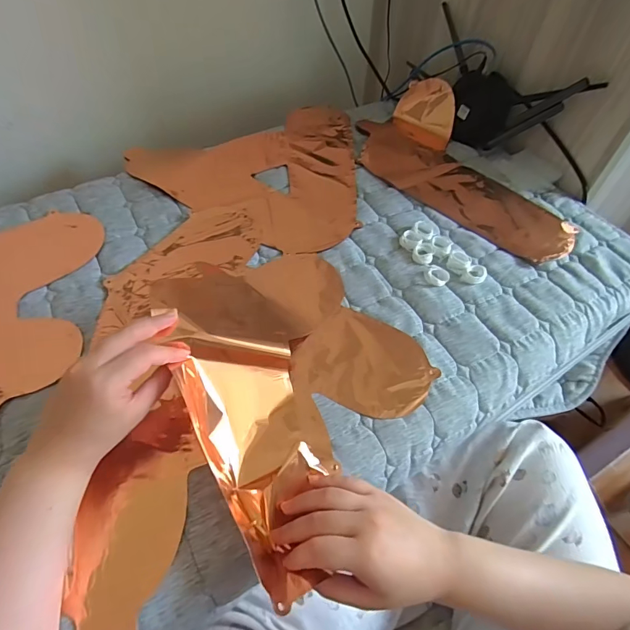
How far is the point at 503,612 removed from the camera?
331 millimetres

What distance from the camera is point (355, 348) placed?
0.47m

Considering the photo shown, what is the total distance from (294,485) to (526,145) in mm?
646

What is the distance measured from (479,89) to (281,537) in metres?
0.72

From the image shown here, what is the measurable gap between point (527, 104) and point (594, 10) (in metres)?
0.13

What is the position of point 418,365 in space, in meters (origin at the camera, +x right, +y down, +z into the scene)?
(0.118, 0.058, 0.454)

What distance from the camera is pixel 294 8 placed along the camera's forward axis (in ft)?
2.46

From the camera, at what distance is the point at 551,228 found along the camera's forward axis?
0.59 meters

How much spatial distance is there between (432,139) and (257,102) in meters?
0.38

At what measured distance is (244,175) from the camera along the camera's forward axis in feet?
2.11

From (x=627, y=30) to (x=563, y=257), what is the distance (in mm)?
285

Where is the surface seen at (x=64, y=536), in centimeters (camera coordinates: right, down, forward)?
(-19.7, 17.4, 31.9)

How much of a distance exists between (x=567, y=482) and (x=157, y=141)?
93.8cm

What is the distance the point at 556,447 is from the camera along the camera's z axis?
0.54 m

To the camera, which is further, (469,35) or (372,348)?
(469,35)

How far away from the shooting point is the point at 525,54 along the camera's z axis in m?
0.61

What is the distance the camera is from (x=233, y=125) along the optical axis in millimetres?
867

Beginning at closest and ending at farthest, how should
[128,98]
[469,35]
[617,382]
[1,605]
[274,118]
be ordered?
1. [1,605]
2. [469,35]
3. [128,98]
4. [274,118]
5. [617,382]

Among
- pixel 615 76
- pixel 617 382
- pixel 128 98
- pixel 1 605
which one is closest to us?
pixel 1 605

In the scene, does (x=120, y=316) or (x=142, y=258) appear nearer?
(x=120, y=316)

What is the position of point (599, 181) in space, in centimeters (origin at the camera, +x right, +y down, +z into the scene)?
(44.7, -20.9, 61.8)

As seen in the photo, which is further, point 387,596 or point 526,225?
point 526,225

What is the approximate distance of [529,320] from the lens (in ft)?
1.60
